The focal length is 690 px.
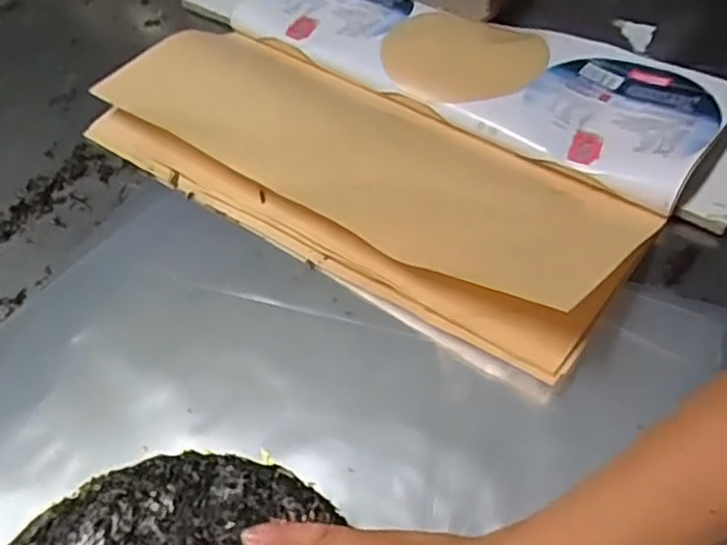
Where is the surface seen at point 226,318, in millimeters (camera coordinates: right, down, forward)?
(-97, 33, 491)

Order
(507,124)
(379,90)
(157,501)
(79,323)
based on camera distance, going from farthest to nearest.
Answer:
(379,90)
(507,124)
(79,323)
(157,501)

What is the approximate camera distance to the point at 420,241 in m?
0.482

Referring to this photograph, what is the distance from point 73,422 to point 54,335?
0.071m

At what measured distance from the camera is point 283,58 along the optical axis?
2.272 feet

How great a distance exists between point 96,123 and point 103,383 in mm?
296

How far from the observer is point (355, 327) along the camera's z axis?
47.7cm

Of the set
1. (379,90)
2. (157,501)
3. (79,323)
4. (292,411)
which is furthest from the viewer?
(379,90)

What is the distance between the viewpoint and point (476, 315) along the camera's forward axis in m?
0.454

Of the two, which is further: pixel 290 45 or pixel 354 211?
pixel 290 45

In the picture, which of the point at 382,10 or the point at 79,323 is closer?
the point at 79,323

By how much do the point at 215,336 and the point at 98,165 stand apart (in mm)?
238

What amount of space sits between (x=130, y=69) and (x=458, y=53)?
30.6 cm

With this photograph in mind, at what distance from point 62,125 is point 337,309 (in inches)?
14.22

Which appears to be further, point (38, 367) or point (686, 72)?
point (686, 72)

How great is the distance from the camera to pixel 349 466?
1.364 feet

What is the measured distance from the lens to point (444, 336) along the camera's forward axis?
18.41 inches

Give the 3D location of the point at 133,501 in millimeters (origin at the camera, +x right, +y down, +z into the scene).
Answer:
(-122, 122, 371)

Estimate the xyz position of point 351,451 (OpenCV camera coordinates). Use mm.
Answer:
(-7, 109, 419)

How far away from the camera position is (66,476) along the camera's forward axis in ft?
1.396

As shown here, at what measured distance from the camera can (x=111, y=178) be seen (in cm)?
61.0

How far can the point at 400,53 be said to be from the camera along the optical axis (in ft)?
2.237

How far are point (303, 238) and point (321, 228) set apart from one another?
0.064ft
